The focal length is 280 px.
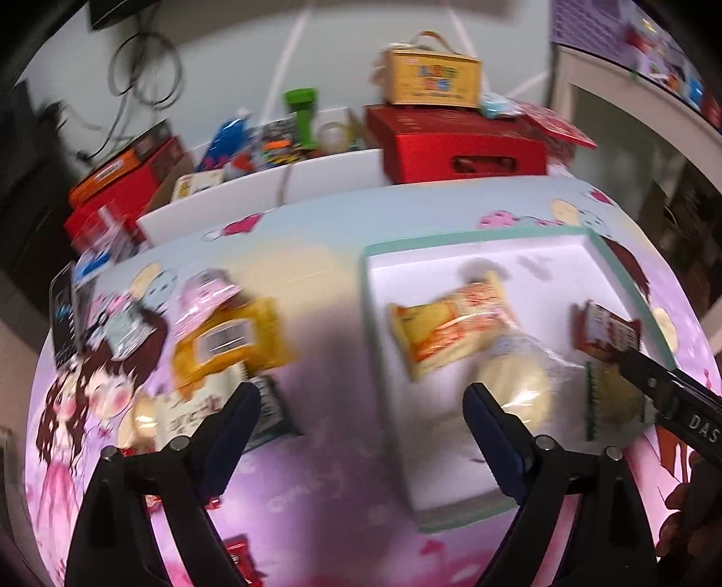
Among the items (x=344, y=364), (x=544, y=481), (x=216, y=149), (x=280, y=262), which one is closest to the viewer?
(x=544, y=481)

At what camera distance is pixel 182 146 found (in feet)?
1.638

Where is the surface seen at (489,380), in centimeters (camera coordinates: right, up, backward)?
(8.4, -4.5, -16.1)

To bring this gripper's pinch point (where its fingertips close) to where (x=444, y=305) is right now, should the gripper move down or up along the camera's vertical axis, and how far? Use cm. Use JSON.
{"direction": "up", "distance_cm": 3.9}

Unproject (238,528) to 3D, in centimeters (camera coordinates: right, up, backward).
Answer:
(-8.7, -15.6, -13.9)

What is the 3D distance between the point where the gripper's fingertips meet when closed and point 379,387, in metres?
0.074

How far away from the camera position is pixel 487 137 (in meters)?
0.384

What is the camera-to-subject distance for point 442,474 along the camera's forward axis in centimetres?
15.7

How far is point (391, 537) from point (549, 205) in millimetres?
430

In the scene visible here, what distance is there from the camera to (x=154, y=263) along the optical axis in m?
0.308

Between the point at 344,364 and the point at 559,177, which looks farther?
the point at 559,177

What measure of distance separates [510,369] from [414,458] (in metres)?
0.087

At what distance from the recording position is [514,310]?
0.223 m

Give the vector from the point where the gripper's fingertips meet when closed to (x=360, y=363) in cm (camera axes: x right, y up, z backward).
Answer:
(0.1, -0.6, -8.2)

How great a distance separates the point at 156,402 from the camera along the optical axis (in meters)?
0.168

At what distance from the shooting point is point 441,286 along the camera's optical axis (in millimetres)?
246

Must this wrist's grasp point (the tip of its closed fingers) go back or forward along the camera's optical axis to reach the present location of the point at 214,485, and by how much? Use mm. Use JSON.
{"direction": "back", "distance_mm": 67}

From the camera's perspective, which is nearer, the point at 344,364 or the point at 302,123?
the point at 344,364

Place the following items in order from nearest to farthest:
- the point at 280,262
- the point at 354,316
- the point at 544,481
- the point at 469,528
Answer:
the point at 544,481, the point at 469,528, the point at 354,316, the point at 280,262

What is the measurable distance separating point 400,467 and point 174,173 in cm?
65.8

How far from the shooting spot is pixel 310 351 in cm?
22.1

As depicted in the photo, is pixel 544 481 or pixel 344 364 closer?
pixel 544 481

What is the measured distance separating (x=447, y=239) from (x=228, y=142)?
523mm

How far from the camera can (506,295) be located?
0.234m

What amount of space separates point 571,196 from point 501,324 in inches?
13.22

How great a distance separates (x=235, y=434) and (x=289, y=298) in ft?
0.591

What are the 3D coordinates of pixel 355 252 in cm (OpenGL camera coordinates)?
(-0.4, 6.1, -28.4)
